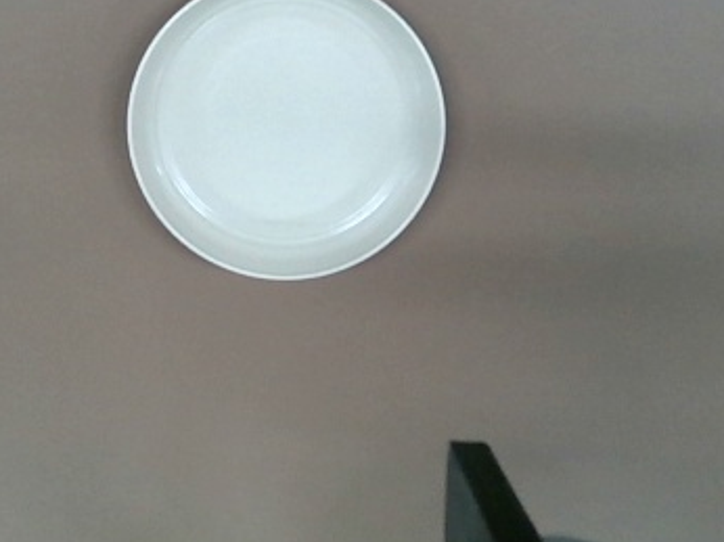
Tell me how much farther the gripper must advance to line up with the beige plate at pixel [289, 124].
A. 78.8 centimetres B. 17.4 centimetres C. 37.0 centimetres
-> C
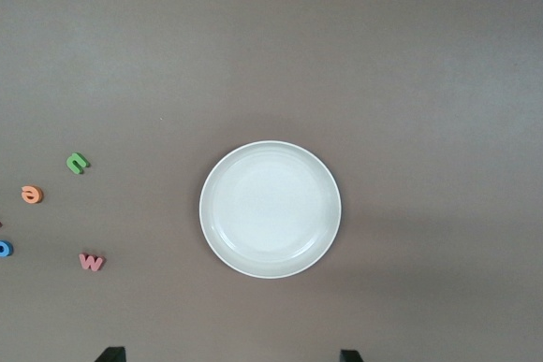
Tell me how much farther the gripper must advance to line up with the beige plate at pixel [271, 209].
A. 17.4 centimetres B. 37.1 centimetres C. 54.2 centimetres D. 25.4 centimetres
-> B
